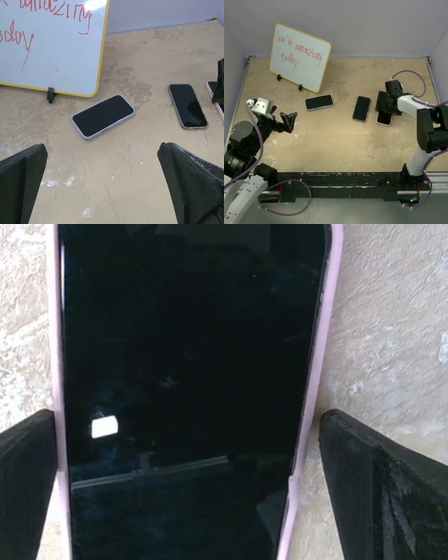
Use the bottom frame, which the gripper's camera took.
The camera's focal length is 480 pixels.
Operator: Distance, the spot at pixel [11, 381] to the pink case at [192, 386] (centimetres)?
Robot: Approximately 5.8 centimetres.
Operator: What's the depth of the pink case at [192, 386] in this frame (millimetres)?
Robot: Approximately 139 millimetres.
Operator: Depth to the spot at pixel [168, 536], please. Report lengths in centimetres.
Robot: Approximately 16.1 centimetres.
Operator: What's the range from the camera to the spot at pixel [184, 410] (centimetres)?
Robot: Approximately 14.2 centimetres.
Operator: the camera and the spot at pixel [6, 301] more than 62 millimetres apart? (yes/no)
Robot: Yes.
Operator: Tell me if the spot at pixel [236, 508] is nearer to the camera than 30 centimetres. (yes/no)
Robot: Yes.
